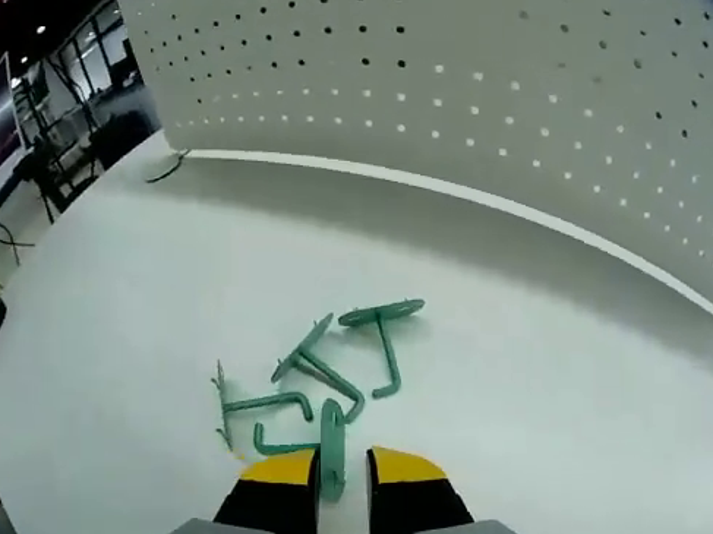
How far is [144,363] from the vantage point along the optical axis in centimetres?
15.2

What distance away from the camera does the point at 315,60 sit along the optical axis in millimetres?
196

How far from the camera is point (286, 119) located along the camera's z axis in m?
0.249

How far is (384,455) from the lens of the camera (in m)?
0.092

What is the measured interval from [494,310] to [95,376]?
26.2 centimetres

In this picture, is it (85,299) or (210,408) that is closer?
(210,408)

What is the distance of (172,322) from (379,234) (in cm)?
15.0

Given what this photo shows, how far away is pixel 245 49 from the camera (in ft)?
0.659

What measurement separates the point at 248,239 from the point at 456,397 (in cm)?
17.3

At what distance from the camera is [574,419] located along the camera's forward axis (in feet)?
0.395

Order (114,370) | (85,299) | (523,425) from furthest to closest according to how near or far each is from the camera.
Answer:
(85,299)
(114,370)
(523,425)

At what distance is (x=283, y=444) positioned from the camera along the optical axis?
12.4cm

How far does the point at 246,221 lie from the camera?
0.230 m

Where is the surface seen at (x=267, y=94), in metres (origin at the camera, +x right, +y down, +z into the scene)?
(-0.075, -0.154, 0.234)

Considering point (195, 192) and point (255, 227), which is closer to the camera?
point (255, 227)

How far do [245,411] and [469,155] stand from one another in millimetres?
223

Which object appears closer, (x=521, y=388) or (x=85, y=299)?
(x=521, y=388)

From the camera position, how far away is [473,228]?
0.213 metres

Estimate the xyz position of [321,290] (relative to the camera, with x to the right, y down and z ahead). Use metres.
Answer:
(-0.021, 0.014, 0.182)

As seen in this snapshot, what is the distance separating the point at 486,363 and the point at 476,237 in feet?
0.309

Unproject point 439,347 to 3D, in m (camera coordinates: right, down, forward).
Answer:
(0.044, 0.041, 0.154)

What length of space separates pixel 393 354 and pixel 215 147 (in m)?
0.296

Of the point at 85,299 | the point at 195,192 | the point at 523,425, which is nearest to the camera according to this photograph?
the point at 523,425
